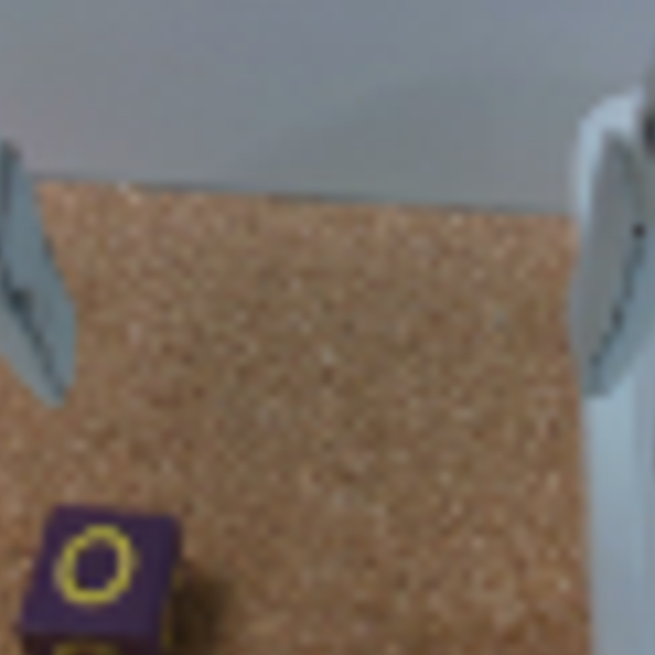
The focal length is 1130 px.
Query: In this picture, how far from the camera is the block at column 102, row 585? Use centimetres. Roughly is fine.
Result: 29
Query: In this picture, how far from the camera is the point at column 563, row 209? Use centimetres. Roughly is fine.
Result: 41
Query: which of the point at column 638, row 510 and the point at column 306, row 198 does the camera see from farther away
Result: point at column 306, row 198
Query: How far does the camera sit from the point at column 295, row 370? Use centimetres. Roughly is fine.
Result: 37
